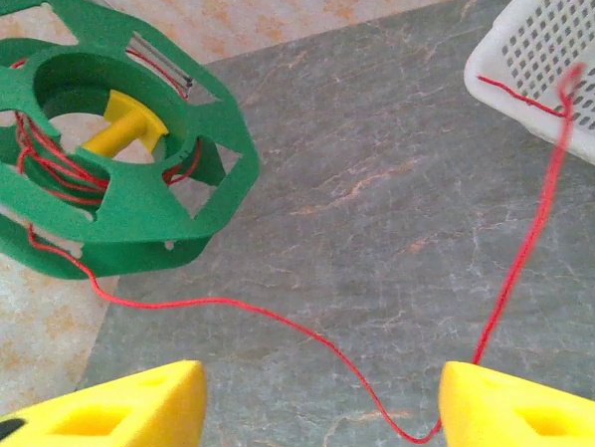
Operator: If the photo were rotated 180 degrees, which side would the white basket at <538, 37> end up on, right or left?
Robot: Left.
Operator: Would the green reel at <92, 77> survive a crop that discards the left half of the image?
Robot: No.
